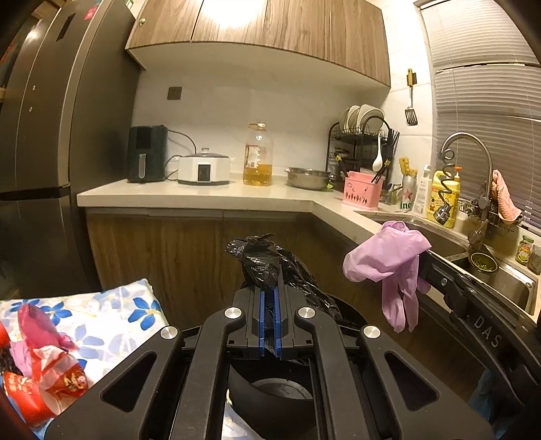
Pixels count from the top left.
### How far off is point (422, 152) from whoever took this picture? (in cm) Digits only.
78.9

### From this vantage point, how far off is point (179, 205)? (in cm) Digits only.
69.1

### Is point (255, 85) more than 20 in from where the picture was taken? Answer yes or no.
Yes.

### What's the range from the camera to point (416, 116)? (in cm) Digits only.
78.5

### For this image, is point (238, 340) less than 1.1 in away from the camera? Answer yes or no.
No.

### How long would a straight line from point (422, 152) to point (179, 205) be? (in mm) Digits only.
1119

